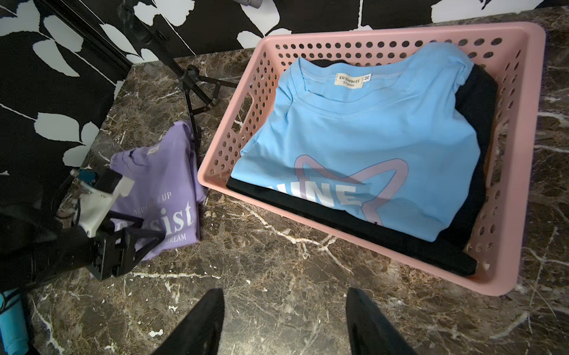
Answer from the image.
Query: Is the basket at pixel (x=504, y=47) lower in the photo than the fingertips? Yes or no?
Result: no
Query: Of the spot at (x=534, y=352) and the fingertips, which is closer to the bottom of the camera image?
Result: the spot at (x=534, y=352)
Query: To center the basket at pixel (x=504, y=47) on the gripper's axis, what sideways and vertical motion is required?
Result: right 23.9 cm, up 11.4 cm
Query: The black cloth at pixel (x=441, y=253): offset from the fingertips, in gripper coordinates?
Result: right 13.9 cm, down 4.1 cm, forward 6.8 cm
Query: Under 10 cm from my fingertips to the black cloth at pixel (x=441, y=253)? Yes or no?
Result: no
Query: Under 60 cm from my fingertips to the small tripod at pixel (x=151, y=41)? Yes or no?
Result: yes
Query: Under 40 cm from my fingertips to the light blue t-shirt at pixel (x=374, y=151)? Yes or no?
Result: yes
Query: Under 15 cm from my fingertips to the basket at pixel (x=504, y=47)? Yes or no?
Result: no
